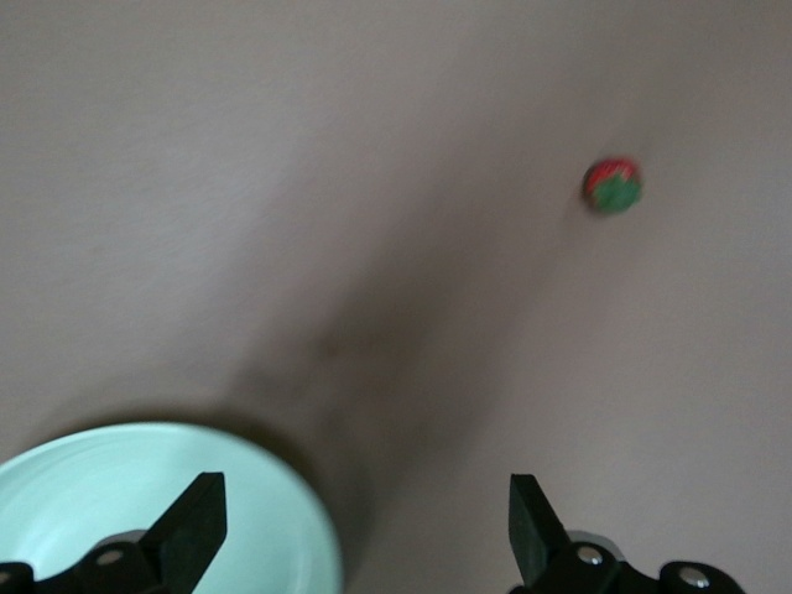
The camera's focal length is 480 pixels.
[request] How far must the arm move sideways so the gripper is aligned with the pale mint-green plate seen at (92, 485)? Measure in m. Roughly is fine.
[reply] 0.15 m left
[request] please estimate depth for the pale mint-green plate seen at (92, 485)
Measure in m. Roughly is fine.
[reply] 0.25 m
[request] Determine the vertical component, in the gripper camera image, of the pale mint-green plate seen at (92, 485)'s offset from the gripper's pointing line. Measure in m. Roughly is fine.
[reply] 0.04 m down
